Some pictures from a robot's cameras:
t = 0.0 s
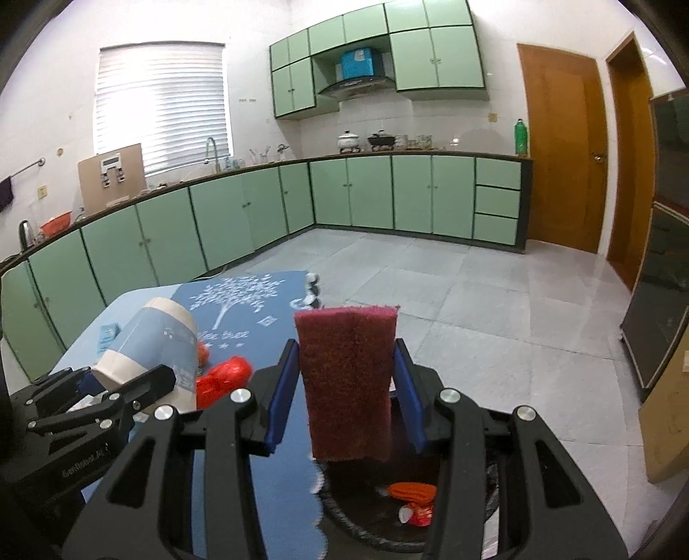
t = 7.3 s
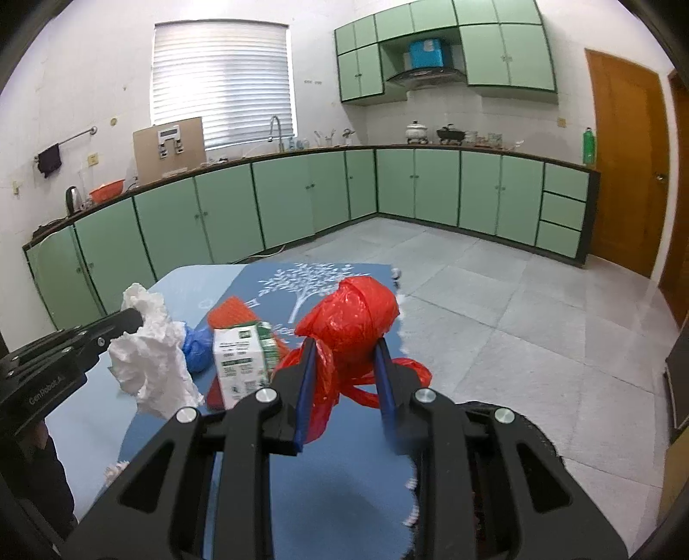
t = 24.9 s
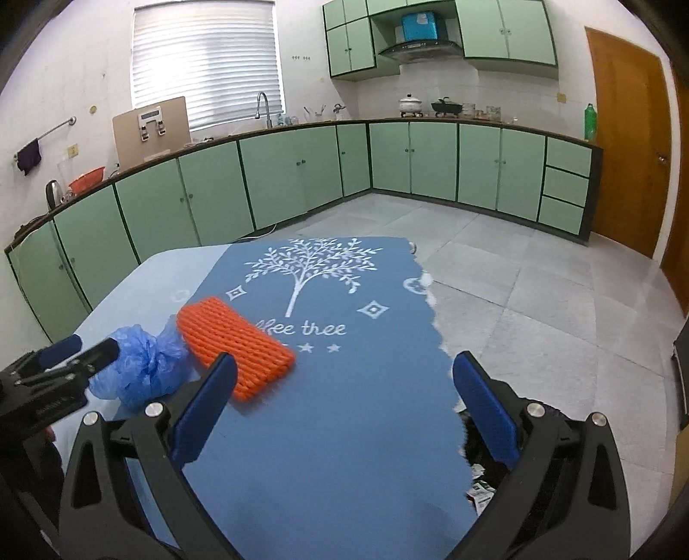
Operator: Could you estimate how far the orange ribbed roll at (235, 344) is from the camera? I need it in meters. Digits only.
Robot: 0.22
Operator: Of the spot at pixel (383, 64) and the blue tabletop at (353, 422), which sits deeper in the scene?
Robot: spot at pixel (383, 64)
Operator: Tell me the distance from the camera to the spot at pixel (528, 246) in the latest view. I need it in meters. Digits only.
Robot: 1.41
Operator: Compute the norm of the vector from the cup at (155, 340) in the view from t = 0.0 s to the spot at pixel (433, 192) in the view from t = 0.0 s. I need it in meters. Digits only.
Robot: 2.21
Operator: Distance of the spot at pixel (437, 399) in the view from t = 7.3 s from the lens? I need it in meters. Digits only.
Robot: 0.07
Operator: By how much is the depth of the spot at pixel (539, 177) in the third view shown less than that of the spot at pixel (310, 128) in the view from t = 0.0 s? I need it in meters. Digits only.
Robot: 1.49
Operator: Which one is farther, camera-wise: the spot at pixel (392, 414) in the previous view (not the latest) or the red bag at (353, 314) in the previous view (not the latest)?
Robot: red bag at (353, 314) in the previous view (not the latest)
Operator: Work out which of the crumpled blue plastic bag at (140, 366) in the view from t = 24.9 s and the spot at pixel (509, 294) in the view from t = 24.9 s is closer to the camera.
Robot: crumpled blue plastic bag at (140, 366) in the view from t = 24.9 s
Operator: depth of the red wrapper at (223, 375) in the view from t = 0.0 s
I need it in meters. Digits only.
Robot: 0.26
